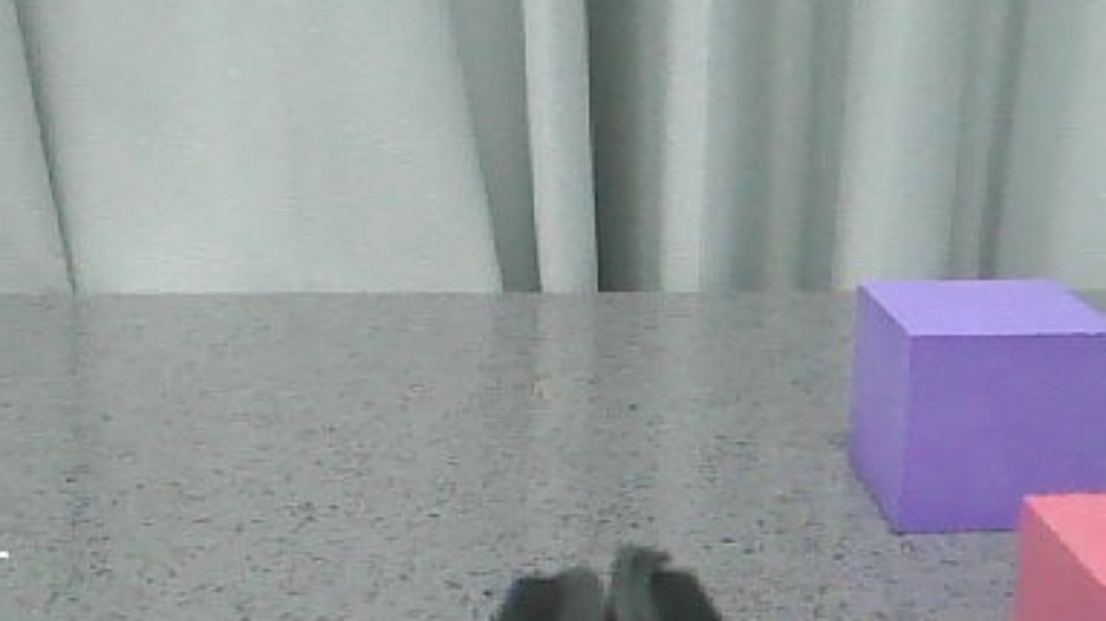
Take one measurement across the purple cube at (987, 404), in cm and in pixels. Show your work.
Real span ~ 7.7 cm
Endpoints: (987, 281), (987, 527)
Apparent span = 527 - 281 = 246 px
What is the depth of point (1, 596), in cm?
37.0
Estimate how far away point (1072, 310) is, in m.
0.414
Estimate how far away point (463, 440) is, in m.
0.479
